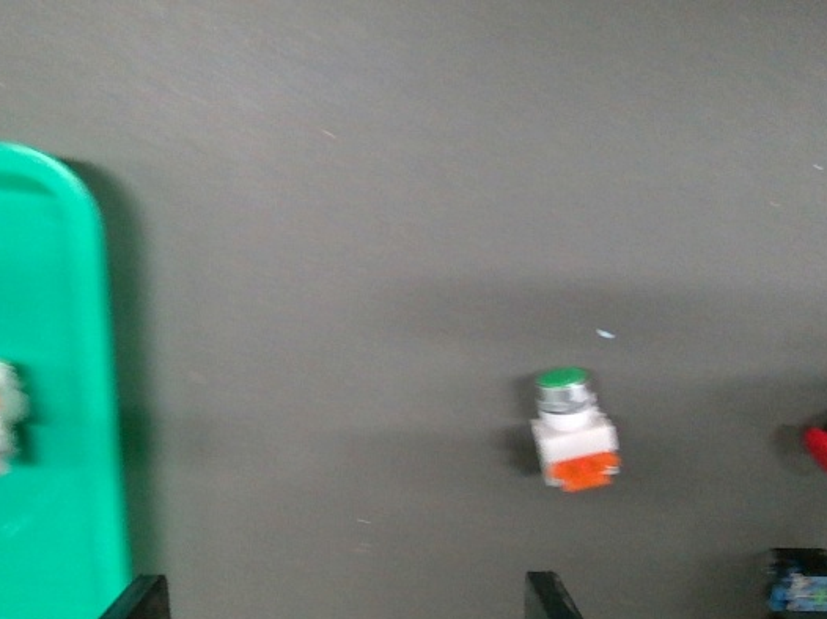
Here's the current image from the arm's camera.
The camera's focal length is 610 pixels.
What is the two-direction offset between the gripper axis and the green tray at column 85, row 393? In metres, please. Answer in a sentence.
Shift it 0.150 m to the left and 0.043 m up.
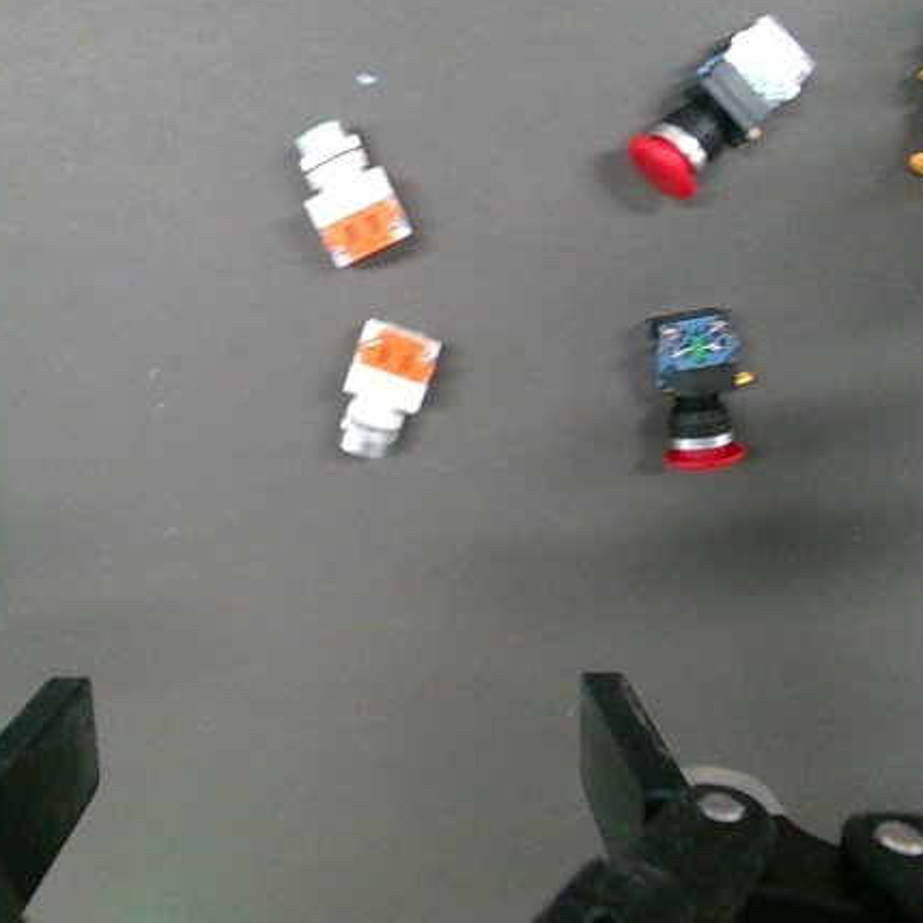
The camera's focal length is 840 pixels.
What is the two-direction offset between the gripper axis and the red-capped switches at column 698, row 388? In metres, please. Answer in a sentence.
Shift it 0.154 m to the right and 0.055 m up.
